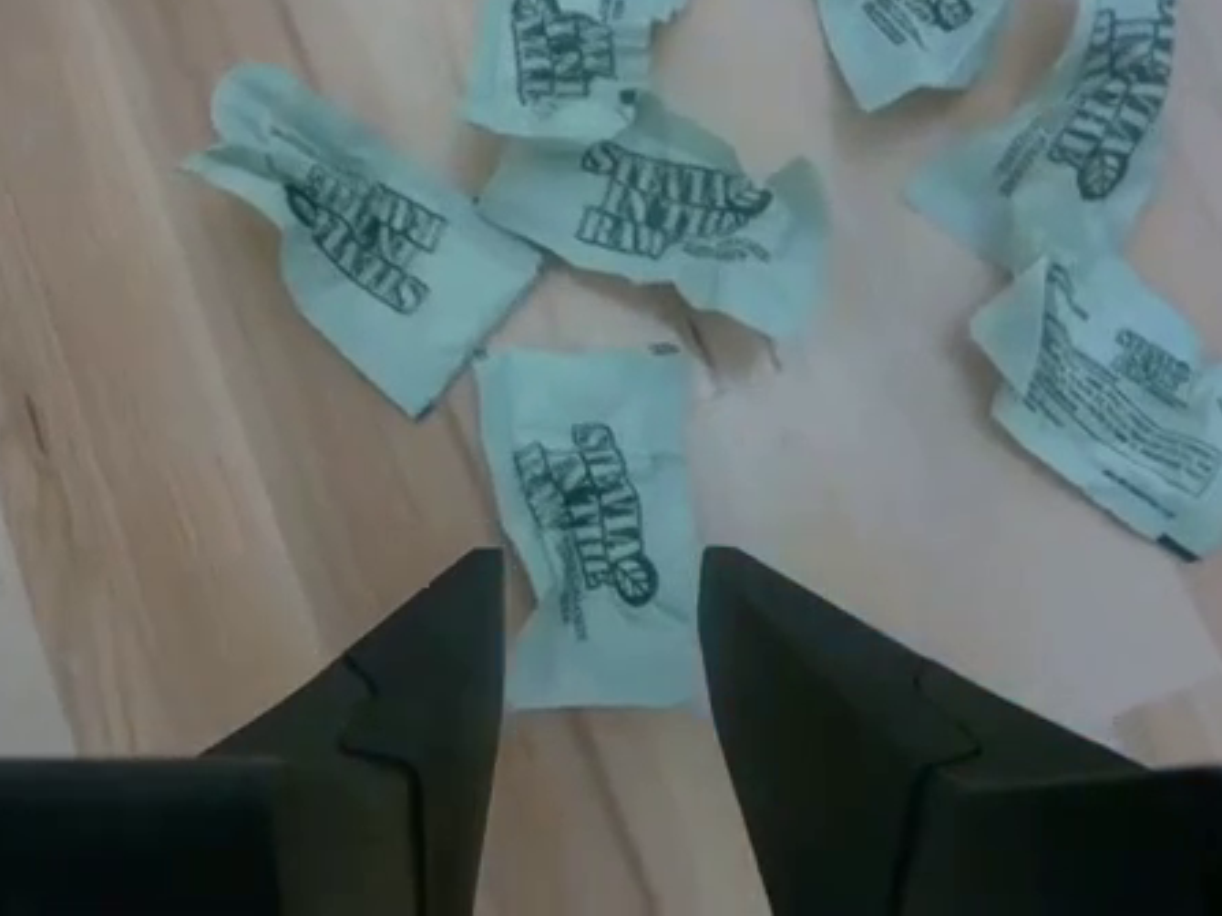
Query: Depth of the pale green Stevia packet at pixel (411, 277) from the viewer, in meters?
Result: 0.154 m.
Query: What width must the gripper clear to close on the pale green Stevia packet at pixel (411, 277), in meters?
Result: 0.031 m.
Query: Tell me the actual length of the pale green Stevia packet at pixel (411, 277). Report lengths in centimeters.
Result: 5.8 cm.
